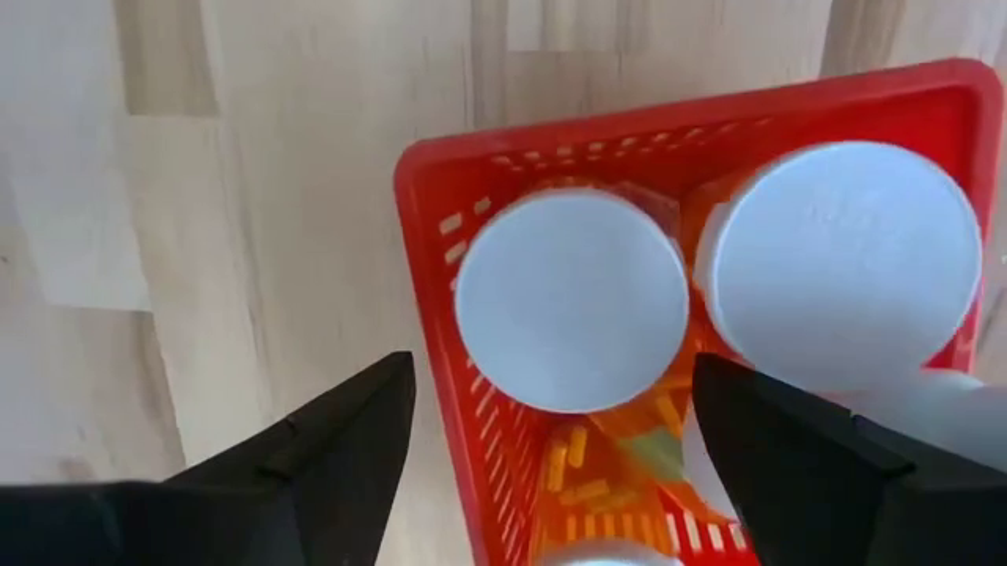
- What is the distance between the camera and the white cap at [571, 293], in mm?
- 96 mm
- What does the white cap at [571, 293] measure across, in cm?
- 4.4 cm
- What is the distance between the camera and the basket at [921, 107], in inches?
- 3.7 in
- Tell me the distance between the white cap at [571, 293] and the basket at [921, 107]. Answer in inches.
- 2.9 in
